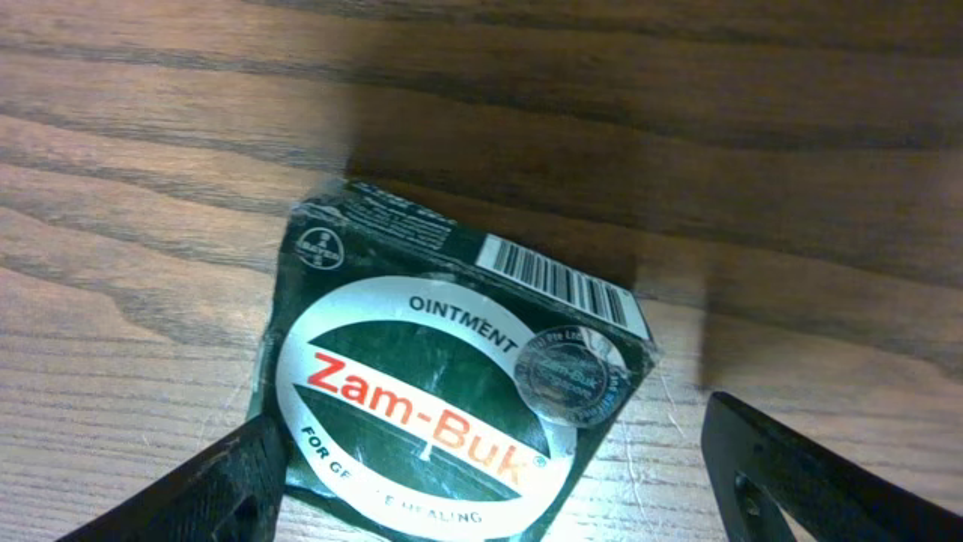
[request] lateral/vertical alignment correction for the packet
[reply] 0.003 metres to the left and 0.025 metres up
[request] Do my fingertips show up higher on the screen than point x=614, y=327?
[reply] no
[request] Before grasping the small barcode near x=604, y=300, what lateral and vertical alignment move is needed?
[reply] 0.023 metres to the right and 0.030 metres up
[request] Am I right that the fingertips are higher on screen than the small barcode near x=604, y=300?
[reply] no
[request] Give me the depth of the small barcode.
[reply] 0.088 metres
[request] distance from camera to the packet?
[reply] 0.080 metres
